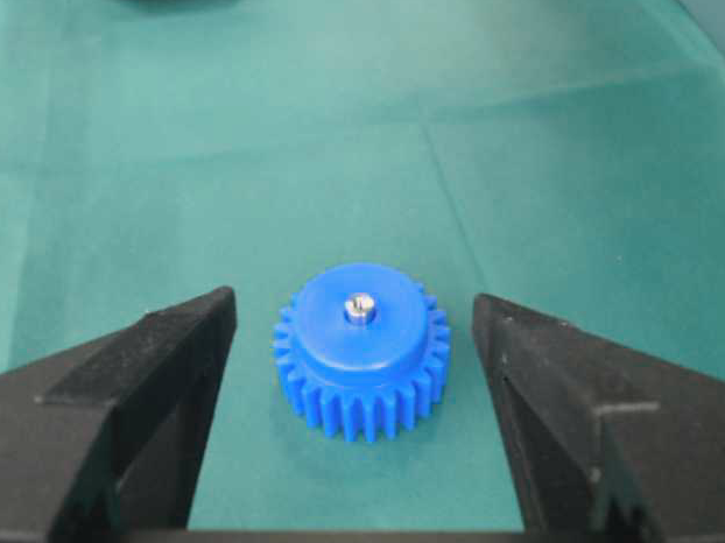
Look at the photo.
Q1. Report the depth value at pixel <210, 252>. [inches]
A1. Roughly 16.4 inches.

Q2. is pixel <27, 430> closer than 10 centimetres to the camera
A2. Yes

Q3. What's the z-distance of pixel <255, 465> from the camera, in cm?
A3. That's 33.2 centimetres.

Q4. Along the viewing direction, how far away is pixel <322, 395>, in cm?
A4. Close to 32.0 centimetres.

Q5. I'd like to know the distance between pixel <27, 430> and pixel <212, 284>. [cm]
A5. Looks like 31.8 centimetres.

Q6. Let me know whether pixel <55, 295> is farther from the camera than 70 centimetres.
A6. No

